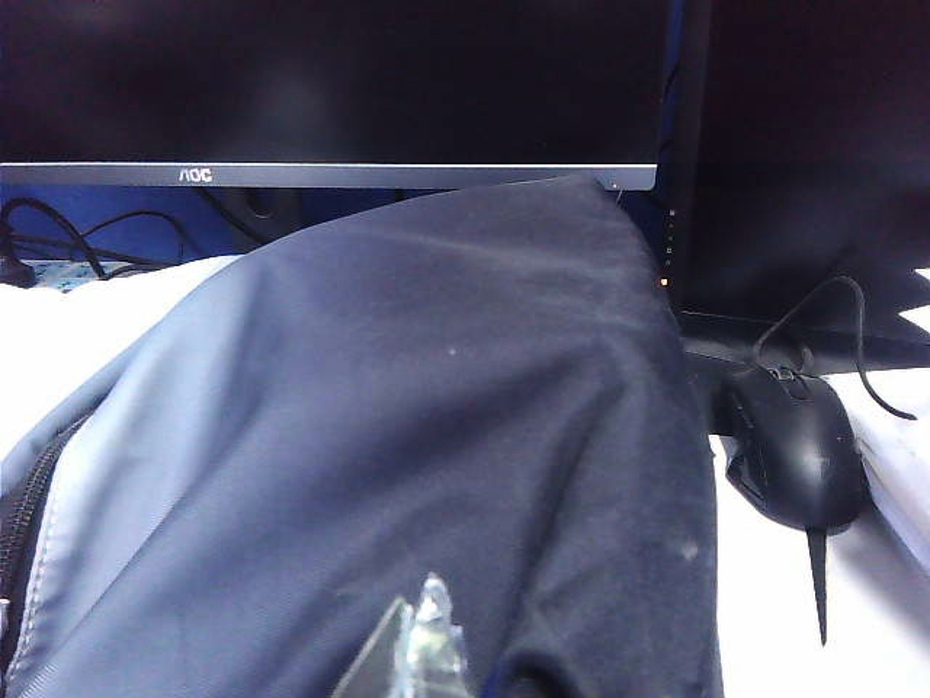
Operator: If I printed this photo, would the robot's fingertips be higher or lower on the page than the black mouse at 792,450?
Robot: lower
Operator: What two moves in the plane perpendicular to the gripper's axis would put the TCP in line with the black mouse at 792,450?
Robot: right 7.3 inches, down 6.5 inches
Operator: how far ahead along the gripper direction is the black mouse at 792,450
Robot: about 9.2 inches
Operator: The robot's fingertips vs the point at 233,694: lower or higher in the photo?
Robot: higher
